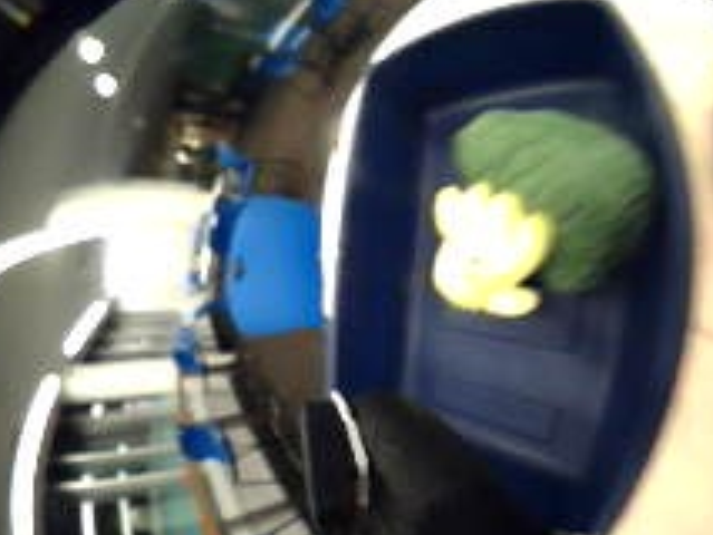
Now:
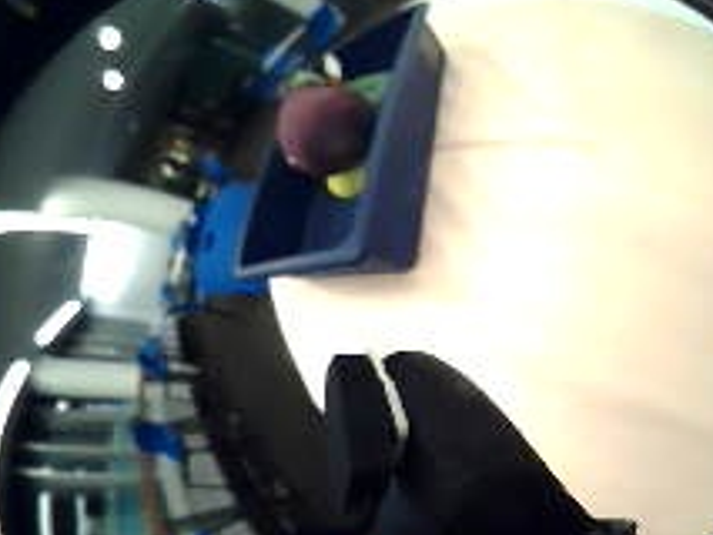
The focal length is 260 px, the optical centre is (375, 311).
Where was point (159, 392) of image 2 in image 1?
[198, 386]
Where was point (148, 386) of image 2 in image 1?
[186, 379]
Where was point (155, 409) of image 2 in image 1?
[196, 404]
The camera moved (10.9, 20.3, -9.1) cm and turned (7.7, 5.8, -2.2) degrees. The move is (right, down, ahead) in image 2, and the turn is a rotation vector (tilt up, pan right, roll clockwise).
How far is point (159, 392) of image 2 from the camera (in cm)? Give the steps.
Same point in image 1: (198, 386)
Lens distortion: too large to triangulate
Depth ≈ 249.2 cm
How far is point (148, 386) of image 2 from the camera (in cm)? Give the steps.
Same point in image 1: (186, 379)
Lens distortion: too large to triangulate
Depth ≈ 252.8 cm
